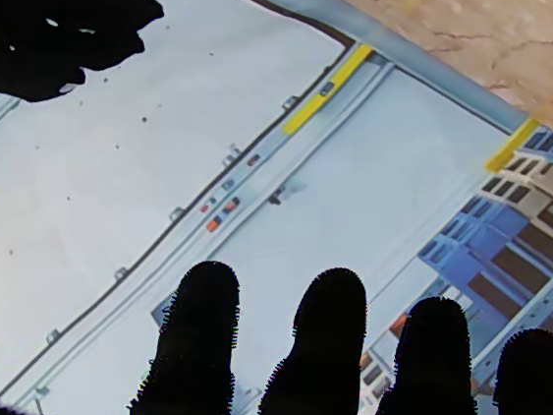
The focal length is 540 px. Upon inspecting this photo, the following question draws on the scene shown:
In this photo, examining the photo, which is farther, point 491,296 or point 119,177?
point 119,177

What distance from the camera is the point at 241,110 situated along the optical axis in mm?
677

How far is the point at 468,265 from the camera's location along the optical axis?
1.558 feet

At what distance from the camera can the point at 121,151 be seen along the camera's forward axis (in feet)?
2.421

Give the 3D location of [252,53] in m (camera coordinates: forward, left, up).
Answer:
(0.718, 0.032, 0.206)

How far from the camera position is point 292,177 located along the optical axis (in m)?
0.599

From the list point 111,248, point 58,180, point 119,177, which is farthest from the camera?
point 58,180

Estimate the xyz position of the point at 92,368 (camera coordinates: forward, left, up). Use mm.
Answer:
(584, 200, -174)

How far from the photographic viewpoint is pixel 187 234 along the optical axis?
0.621 m

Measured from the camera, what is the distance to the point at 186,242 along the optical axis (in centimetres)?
61.6

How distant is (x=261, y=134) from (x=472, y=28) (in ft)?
0.896

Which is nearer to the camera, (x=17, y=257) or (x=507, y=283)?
(x=507, y=283)

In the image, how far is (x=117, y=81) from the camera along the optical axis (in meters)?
0.821

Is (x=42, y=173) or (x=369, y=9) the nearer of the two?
(x=369, y=9)

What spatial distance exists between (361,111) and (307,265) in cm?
18.5

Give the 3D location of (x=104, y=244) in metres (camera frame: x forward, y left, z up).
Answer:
(0.667, 0.214, -0.046)

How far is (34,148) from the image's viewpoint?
0.830m

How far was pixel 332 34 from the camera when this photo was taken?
668 mm

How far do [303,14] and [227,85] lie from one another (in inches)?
5.39

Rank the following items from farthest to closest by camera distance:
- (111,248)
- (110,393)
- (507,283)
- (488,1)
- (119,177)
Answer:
(119,177), (111,248), (110,393), (507,283), (488,1)

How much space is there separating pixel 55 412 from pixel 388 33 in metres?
0.559

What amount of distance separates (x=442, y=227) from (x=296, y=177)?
0.562 feet

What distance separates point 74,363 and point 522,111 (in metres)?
0.539
